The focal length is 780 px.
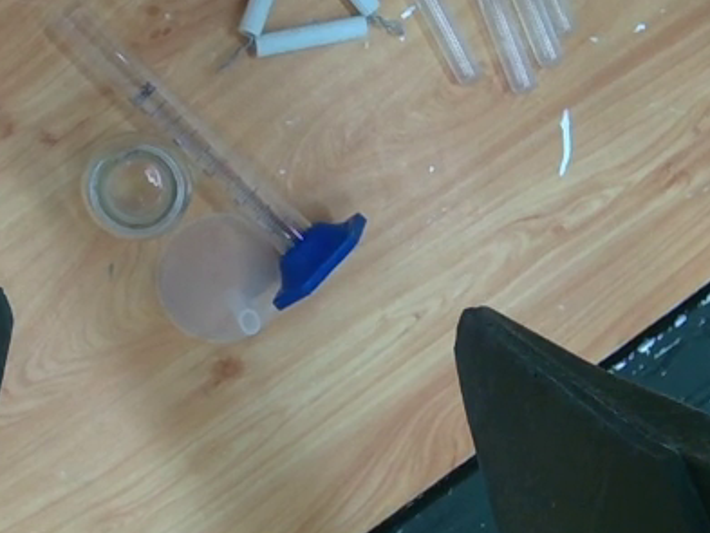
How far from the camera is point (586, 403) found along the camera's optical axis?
101mm

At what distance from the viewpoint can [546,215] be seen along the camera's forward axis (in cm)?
42.3

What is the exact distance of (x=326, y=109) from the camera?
15.05 inches

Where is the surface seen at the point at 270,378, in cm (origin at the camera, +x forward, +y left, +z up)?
(39.4, 4.4, -5.6)

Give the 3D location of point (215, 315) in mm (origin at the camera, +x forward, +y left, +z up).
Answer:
(381, 69, -24)

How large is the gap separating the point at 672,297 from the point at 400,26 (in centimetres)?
20.9

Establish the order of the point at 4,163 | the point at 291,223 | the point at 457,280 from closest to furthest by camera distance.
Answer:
1. the point at 4,163
2. the point at 291,223
3. the point at 457,280

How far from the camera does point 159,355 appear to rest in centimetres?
37.7

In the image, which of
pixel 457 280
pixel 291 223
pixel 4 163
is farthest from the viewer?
pixel 457 280

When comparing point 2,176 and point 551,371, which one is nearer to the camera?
point 551,371

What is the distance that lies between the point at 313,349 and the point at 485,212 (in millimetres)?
112

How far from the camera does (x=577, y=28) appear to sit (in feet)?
1.356

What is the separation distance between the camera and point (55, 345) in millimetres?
361

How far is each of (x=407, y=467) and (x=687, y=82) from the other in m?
0.250

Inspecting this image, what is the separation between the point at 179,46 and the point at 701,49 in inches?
10.83

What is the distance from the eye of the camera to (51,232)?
35.3 centimetres

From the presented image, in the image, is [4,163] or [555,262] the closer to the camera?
[4,163]

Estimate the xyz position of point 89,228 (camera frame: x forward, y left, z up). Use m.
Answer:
(0.358, 0.127, 0.018)

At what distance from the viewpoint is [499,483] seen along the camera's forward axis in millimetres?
131

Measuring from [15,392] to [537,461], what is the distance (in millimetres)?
310

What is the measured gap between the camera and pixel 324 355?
0.400 metres

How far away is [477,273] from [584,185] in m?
0.073

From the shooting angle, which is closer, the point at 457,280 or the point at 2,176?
the point at 2,176
